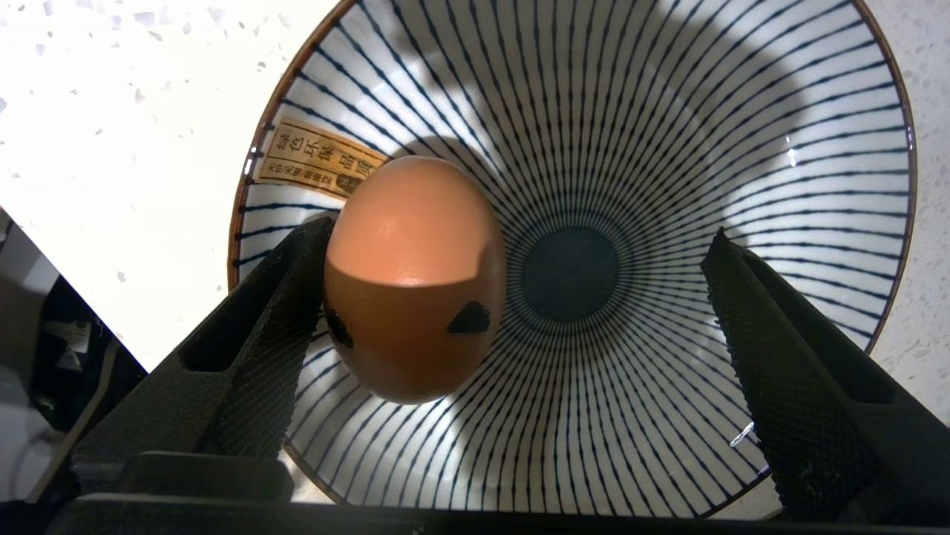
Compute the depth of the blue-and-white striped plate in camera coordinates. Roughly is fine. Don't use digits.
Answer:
fourteen centimetres
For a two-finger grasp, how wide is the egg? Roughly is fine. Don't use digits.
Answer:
four centimetres
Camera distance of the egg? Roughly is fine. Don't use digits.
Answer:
ten centimetres
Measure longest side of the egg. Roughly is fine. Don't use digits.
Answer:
six centimetres
